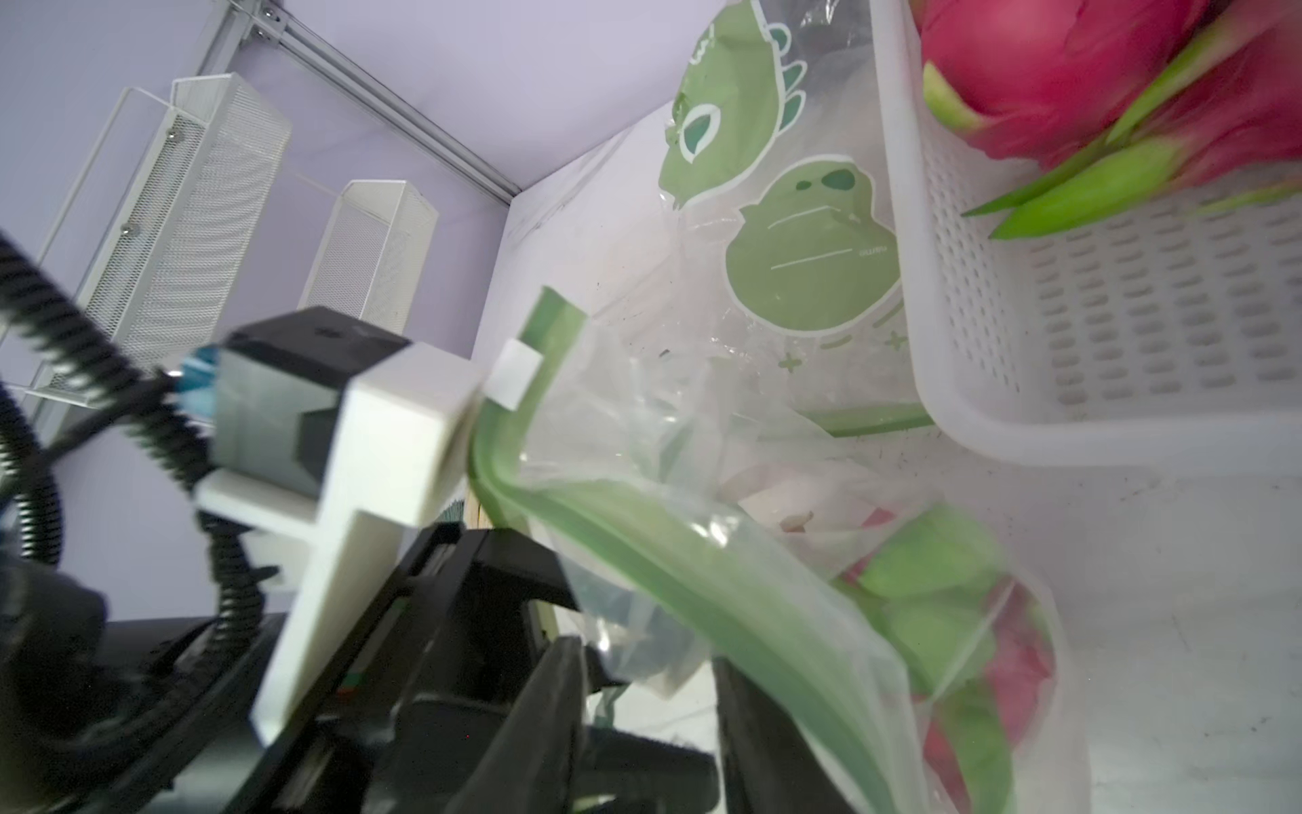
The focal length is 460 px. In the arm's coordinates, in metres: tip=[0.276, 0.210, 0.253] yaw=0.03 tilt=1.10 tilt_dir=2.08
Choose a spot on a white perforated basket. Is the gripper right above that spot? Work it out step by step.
White perforated basket: at (1128, 339)
Going straight down, the gripper lands at: (932, 647)
Error right in the picture ≈ 0.121 m
Error up in the picture ≈ 0.130 m
Picture right, in the arm's axes = (cos(yaw), sin(yaw)) = (cos(0.03), sin(0.03)) = (1.000, 0.030)
Picture up, in the arm's axes = (-sin(yaw), cos(yaw)) = (-0.030, 1.000)
Move = error right × picture right + error up × picture up = 0.121 × (1.000, 0.030) + 0.130 × (-0.030, 1.000) = (0.117, 0.134) m
New position = tip + move = (0.276, 0.210) + (0.117, 0.134) = (0.393, 0.344) m
Distance to move = √(0.117² + 0.134²) = 0.178 m
Lined up (within 0.02 m)? 0.178 ≥ 0.02, so no
